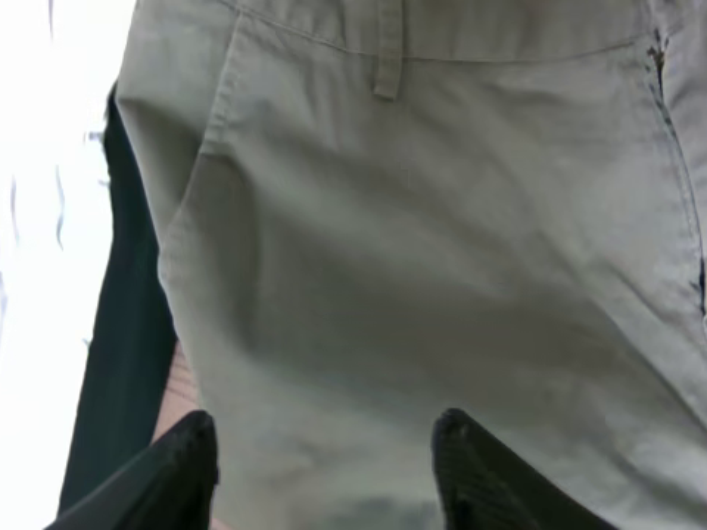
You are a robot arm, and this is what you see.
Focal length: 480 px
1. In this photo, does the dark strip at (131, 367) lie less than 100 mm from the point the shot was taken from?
No.
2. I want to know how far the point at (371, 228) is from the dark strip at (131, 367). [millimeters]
Best guess: 142 mm.
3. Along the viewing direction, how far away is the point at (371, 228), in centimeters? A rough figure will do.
About 22 cm.
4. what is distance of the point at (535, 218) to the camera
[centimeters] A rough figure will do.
Estimated at 22 cm.
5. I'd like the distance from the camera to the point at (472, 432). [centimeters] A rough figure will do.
Somewhere near 8 cm.
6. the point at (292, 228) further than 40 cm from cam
No.
